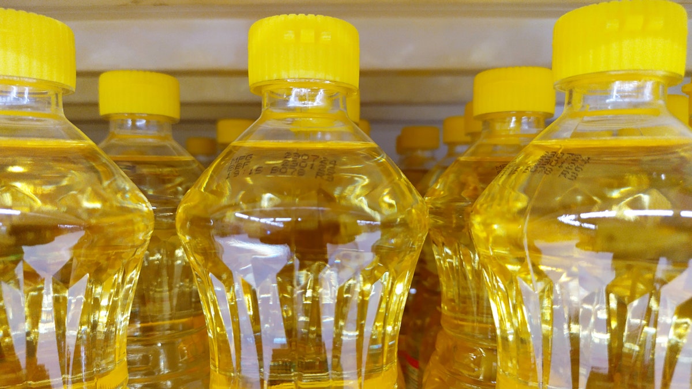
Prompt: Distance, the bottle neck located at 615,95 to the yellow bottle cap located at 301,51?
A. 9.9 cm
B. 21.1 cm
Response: A. 9.9 cm

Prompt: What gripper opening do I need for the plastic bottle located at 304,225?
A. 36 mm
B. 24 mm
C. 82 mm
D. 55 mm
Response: C. 82 mm

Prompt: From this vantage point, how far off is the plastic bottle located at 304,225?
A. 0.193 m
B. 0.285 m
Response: A. 0.193 m

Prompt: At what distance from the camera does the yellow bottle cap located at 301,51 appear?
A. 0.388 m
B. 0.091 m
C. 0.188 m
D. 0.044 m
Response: C. 0.188 m

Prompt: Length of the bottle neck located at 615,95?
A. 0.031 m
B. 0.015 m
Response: A. 0.031 m

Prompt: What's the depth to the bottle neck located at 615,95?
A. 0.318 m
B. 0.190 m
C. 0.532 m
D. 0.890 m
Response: B. 0.190 m

